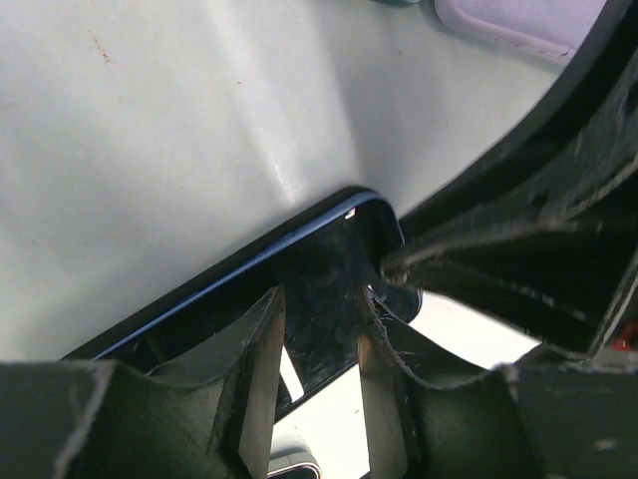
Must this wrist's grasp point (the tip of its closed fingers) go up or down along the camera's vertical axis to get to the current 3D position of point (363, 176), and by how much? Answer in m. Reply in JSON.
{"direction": "up", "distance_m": 0.045}

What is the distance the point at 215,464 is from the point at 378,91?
15.0cm

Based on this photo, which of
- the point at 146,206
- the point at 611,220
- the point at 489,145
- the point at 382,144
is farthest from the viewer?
the point at 489,145

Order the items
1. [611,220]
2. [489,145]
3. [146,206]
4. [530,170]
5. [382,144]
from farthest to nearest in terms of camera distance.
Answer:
[489,145]
[382,144]
[146,206]
[530,170]
[611,220]

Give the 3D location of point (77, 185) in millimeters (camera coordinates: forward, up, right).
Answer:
(132, 17, -82)

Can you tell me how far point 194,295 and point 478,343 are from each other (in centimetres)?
16.9

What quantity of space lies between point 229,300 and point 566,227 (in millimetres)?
115

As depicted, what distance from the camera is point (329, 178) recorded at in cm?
16.9

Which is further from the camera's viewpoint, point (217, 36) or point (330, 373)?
point (330, 373)

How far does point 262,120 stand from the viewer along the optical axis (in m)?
0.152

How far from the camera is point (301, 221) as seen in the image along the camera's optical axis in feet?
0.537

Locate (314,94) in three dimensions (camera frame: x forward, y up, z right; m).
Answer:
(0.158, 0.057, -0.002)

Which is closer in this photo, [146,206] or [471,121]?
[146,206]

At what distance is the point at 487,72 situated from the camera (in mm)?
190

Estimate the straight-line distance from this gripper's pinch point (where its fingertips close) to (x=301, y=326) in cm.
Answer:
2.8

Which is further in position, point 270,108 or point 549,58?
point 549,58

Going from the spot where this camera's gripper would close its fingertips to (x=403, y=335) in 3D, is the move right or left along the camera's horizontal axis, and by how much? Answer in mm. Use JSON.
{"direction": "right", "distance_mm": 22}

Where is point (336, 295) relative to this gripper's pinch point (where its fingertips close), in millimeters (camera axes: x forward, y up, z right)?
(19, -7, 9)

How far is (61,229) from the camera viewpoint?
0.132m

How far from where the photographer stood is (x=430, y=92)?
18.0 cm

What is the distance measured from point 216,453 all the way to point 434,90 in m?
0.169

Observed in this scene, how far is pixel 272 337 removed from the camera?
125 millimetres

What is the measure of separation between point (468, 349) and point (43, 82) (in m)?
0.233

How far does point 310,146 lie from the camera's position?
162mm

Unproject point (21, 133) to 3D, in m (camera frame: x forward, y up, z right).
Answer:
(0.122, 0.032, -0.093)

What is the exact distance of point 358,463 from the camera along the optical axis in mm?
214

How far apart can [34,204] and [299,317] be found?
103mm
